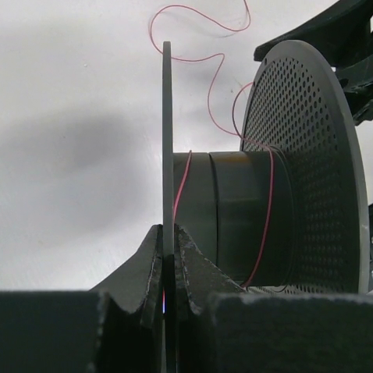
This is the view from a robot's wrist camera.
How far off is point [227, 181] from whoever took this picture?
About 16.9 cm
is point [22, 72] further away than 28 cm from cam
Yes
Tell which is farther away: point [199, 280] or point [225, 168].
Point [225, 168]
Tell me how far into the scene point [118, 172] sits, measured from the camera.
About 39.3 cm
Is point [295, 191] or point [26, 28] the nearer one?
Point [295, 191]
